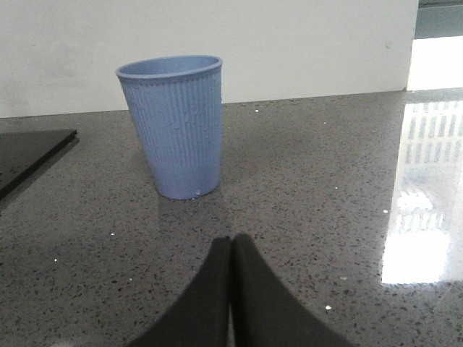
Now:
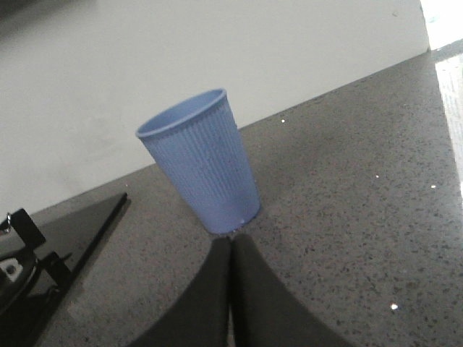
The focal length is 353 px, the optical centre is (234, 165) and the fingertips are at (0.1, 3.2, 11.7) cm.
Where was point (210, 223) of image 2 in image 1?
[164, 186]
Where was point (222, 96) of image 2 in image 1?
[218, 65]
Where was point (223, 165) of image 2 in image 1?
[198, 132]
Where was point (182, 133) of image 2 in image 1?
[168, 87]
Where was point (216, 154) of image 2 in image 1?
[195, 120]
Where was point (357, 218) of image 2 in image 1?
[309, 220]
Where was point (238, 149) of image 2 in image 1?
[216, 122]
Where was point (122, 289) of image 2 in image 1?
[52, 224]
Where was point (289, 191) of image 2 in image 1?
[250, 177]
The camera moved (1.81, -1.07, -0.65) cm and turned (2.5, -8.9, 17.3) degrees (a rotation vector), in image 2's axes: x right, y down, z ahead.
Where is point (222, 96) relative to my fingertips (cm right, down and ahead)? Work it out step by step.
Match in image 1: (218, 65)
Lens distortion: small
Without the rotation = (218, 65) rotated by (-2.5, 8.9, -17.3) degrees = (246, 82)
Shift in x = 246 - 222 = 24 px
Pixels from centre = 246 - 234 = 12 px
Depth = (focal length * move right - pixels from centre * move ahead) / shift = (353 * 1.81 - 12 * (-0.65)) / 24 = (638.93 - (-7.8)) / 24 = 646.73 / 24 = 26.9 cm
Right of the camera = (x - centre x) * depth / focal length = (222 - 234) * 26.9 / 353 = -0.9 cm
Down from the camera = (y - centre y) * depth / focal length = (96 - 165) * 26.9 / 353 = -5.3 cm
Offset = (right, down, depth) - fingertips = (-0.9, -5.3, 26.9) - (0.1, 3.2, 11.7) = (-1.0, -8.5, 15.2) cm
Between the fingers? no
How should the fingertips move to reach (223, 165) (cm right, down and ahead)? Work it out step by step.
Match in image 1: (198, 132)
Lens distortion: small
Without the rotation = (198, 132) rotated by (-2.5, 8.9, -17.3) degrees = (246, 151)
Shift in x = 246 - 223 = 23 px
Pixels from centre = 246 - 234 = 12 px
Depth = (focal length * move right - pixels from centre * move ahead) / shift = (353 * 1.81 - 12 * (-0.65)) / 23 = (638.93 - (-7.8)) / 23 = 646.73 / 23 = 28.1 cm
Right of the camera = (x - centre x) * depth / focal length = (223 - 234) * 28.1 / 353 = -0.9 cm
Down from the camera = (y - centre y) * depth / focal length = (165 - 165) * 28.1 / 353 = 0.0 cm
Offset = (right, down, depth) - fingertips = (-0.9, 0.0, 28.1) - (0.1, 3.2, 11.7) = (-1.0, -3.2, 16.4) cm
Between the fingers? no
